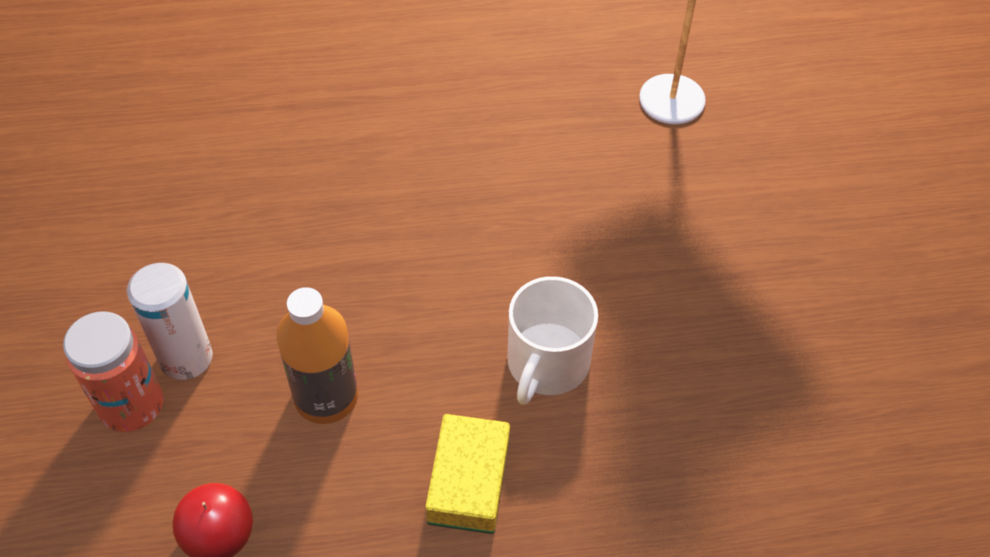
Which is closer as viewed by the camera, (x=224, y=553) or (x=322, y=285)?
(x=224, y=553)

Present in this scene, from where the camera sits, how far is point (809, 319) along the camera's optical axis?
1.182 metres

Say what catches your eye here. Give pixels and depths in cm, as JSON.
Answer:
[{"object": "sponge", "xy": [468, 474], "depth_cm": 103.7}, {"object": "mug", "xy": [551, 326], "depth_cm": 116.8}]

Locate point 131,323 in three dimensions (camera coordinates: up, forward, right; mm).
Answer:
(-46, 1169, -373)

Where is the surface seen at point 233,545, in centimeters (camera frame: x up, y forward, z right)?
(-23.3, 99.3, -22.8)

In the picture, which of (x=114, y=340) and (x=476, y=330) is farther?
(x=476, y=330)

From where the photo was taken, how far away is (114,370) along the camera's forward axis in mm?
1012

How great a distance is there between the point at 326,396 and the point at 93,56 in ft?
1.963

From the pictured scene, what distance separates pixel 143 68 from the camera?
1.375 m

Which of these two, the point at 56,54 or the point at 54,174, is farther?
the point at 56,54

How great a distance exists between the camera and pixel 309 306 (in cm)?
98.4

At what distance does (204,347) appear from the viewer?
1.114 meters

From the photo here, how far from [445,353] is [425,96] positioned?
0.357 meters

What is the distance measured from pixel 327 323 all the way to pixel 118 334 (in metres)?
0.188

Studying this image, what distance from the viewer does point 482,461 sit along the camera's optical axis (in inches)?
41.11

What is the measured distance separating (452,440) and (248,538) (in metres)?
0.202

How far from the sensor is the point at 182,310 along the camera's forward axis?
1.045m

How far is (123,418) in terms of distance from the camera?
3.514 feet
